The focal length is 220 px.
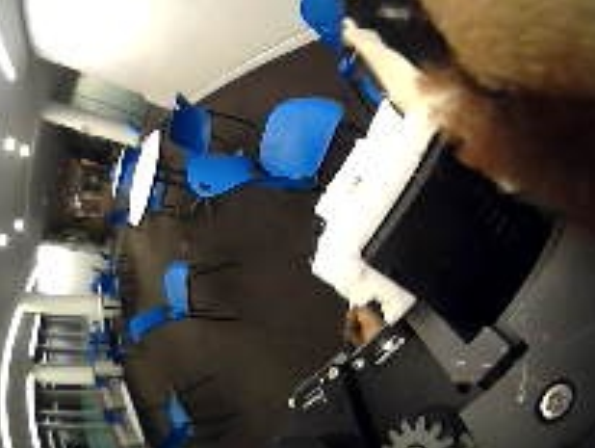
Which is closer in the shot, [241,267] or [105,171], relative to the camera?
[241,267]

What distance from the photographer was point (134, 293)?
12.958 feet

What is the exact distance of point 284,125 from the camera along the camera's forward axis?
1.057 meters

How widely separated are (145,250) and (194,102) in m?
2.940

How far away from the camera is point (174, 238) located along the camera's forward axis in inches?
111.54

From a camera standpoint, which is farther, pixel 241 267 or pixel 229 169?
pixel 241 267

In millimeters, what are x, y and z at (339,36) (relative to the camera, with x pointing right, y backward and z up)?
(167, -622, 692)

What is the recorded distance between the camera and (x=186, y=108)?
135.8 centimetres

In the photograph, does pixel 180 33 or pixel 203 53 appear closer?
pixel 180 33

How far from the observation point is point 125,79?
7.999 feet

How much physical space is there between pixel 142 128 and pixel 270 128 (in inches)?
213.58

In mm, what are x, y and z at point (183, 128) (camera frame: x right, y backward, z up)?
(-812, -1328, 667)

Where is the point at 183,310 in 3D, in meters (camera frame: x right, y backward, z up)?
(-0.884, -1.533, -0.703)

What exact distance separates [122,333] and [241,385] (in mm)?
4419

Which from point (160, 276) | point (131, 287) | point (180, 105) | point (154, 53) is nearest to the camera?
point (180, 105)

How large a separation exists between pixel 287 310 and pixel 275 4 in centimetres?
260.3

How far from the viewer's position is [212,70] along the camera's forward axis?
236.2 centimetres

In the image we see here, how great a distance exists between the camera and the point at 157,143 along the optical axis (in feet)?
5.192

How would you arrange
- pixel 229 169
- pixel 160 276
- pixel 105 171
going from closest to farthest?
pixel 229 169
pixel 160 276
pixel 105 171

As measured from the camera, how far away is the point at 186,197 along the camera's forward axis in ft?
9.086

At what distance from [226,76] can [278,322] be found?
3.019 metres

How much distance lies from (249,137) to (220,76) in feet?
4.504

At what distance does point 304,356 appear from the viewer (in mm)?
1391
